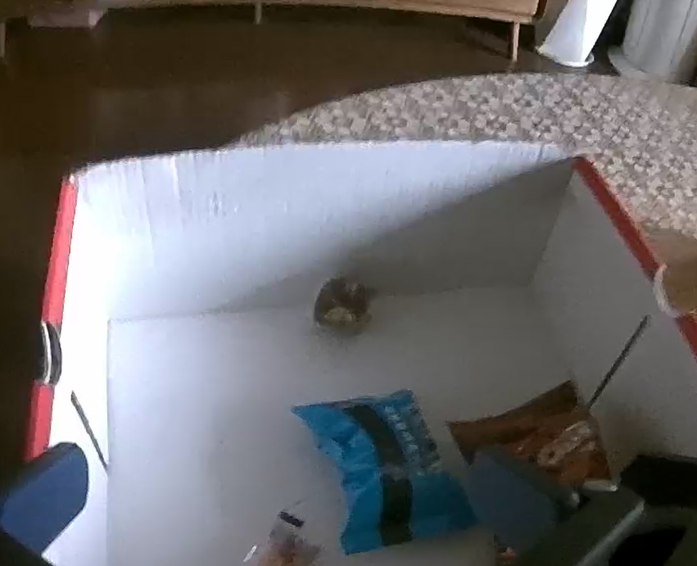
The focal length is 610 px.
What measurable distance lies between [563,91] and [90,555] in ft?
2.009

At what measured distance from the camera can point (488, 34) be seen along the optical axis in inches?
71.96

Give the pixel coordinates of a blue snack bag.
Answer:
(380, 471)

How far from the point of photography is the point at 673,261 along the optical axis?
17.36 inches

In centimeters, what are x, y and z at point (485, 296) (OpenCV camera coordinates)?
(8.7, 0.8, 38.4)

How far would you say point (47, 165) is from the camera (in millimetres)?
1216

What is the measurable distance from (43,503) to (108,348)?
231 mm

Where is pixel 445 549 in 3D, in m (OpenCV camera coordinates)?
(0.048, 0.126, 0.269)

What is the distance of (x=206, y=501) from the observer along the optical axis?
0.272 meters

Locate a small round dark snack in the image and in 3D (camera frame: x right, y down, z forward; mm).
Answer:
(343, 305), at (-3, 12, 328)

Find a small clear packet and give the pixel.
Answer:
(278, 561)

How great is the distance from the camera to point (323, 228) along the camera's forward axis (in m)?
0.326

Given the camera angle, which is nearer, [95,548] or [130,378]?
[95,548]

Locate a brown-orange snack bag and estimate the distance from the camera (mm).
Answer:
[544, 438], 257 mm

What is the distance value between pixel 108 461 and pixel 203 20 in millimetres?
1718

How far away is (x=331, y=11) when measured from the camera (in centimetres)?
180.7

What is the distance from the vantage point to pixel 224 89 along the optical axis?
1.460m

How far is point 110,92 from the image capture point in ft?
4.652

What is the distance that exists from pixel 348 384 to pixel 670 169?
0.419 meters

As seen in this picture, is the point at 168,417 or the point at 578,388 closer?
the point at 168,417

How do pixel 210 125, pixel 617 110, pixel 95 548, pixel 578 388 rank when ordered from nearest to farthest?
pixel 95 548 → pixel 578 388 → pixel 617 110 → pixel 210 125
